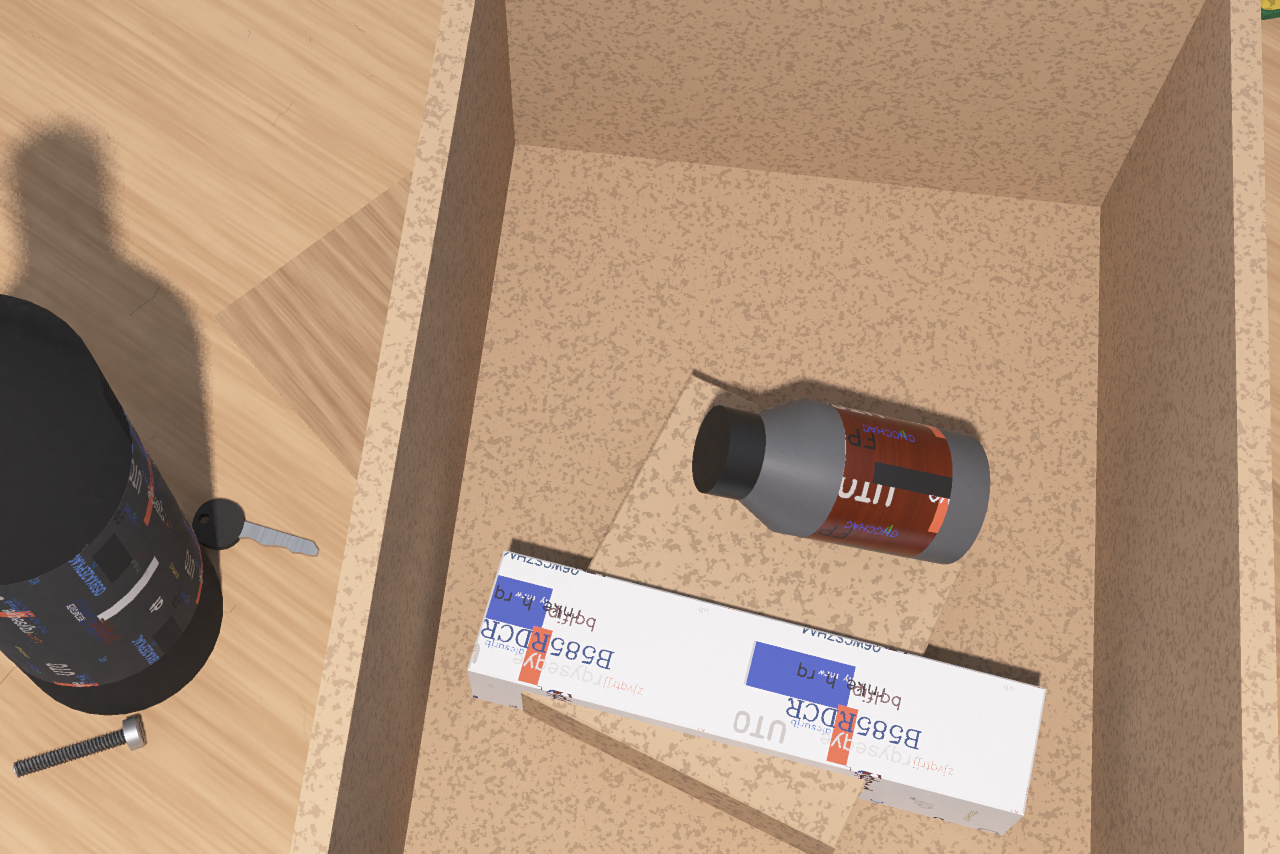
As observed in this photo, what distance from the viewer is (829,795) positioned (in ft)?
2.095

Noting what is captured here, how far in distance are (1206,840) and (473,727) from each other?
0.863 feet

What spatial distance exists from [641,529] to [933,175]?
0.199 meters

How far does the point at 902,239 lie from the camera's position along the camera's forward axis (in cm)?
75.6

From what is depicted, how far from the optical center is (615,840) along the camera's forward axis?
2.164 ft

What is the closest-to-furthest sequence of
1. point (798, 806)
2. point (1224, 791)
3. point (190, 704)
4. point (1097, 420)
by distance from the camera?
1. point (1224, 791)
2. point (798, 806)
3. point (190, 704)
4. point (1097, 420)

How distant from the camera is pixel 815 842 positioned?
638 millimetres

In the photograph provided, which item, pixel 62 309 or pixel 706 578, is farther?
pixel 62 309

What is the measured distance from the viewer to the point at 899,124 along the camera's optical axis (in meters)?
0.724

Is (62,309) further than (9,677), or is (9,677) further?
(62,309)

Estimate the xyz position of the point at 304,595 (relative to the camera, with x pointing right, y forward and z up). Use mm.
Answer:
(-124, 695, -62)

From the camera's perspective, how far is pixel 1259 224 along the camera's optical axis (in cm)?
57.1

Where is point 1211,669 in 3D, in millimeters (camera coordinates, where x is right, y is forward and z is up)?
(166, 543, -70)

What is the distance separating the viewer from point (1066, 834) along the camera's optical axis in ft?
2.180

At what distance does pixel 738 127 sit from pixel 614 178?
58 millimetres

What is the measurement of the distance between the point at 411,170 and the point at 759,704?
0.890 ft

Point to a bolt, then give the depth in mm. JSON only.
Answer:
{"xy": [85, 748], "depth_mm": 663}

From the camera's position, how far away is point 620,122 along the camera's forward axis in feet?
2.444

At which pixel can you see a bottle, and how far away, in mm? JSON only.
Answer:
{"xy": [848, 477], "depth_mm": 618}
